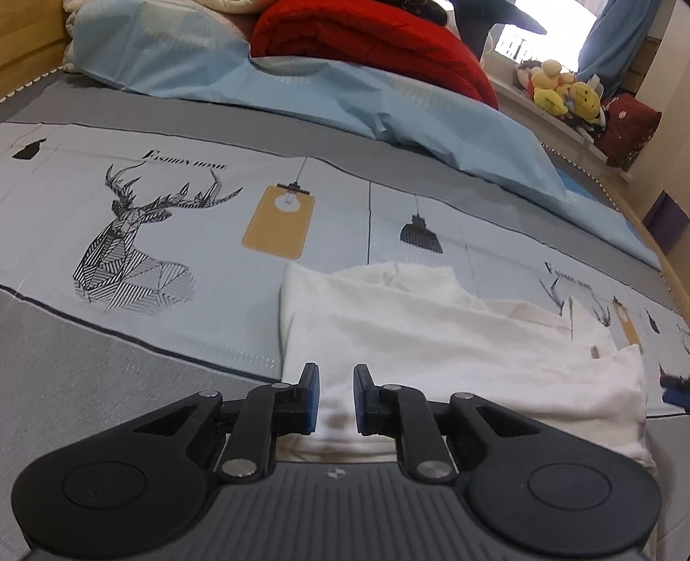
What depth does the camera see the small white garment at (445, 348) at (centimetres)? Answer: ~24.9cm
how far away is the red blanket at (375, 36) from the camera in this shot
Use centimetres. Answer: ~50.7cm
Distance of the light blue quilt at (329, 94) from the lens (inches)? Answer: ~22.4in
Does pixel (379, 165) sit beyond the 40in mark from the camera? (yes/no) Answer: No
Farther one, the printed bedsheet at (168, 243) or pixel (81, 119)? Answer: Pixel (81, 119)
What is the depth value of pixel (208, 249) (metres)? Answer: ~0.290m
